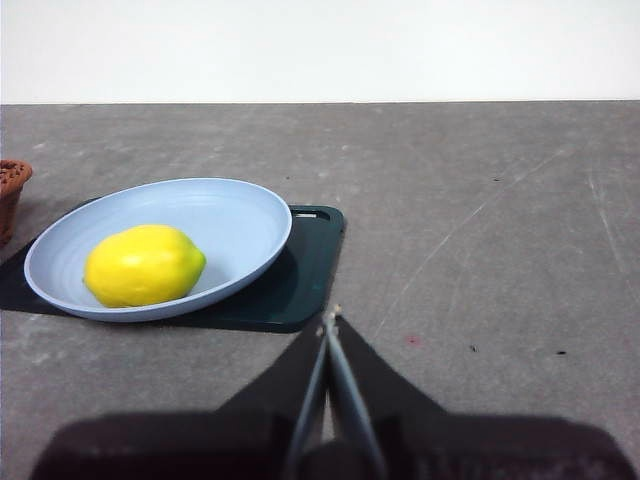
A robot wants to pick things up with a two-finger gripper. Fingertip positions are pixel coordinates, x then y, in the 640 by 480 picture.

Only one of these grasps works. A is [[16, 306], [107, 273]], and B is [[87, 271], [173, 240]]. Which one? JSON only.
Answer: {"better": "A", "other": "too_narrow"}

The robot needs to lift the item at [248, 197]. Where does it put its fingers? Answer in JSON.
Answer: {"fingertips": [[15, 295], [112, 260]]}

